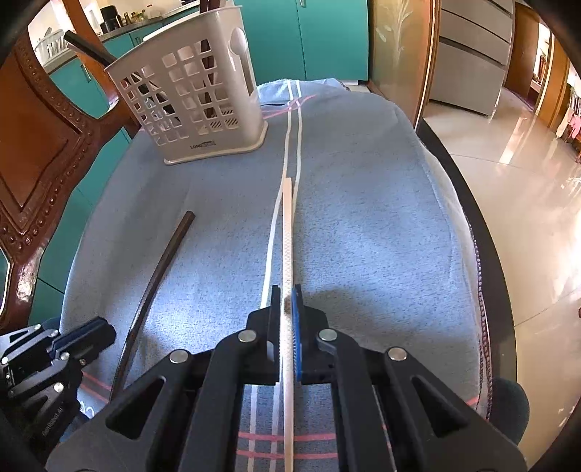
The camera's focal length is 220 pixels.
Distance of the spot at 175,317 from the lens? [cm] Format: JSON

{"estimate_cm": 14.1}

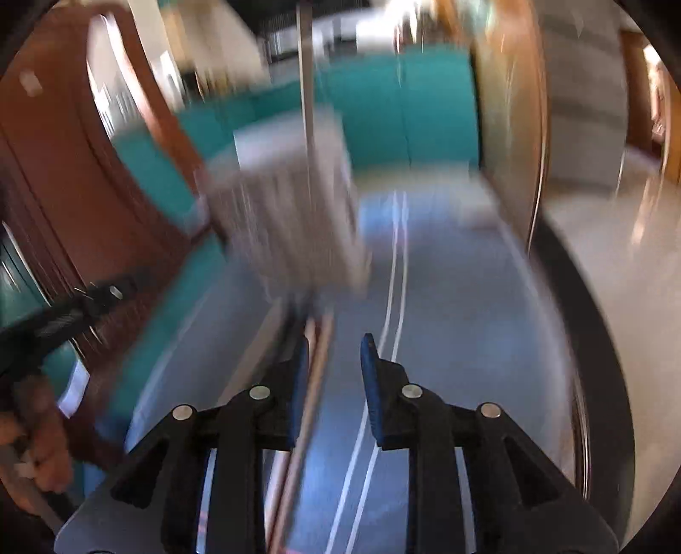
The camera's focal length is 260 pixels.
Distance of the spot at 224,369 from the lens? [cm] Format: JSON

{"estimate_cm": 25.2}

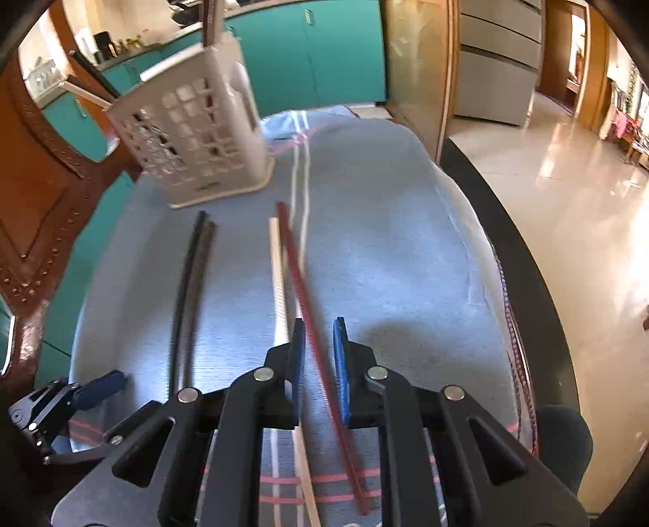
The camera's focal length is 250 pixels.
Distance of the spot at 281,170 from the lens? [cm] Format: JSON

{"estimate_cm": 25.9}

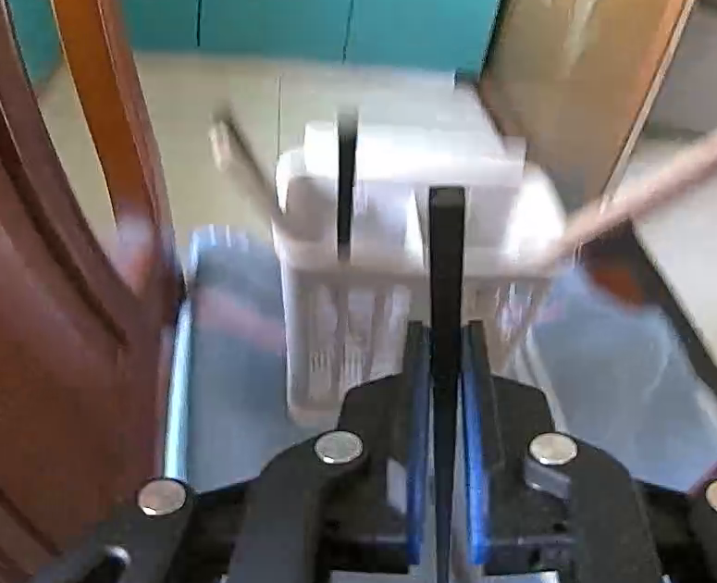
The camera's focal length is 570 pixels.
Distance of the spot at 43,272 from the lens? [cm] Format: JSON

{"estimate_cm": 21.8}

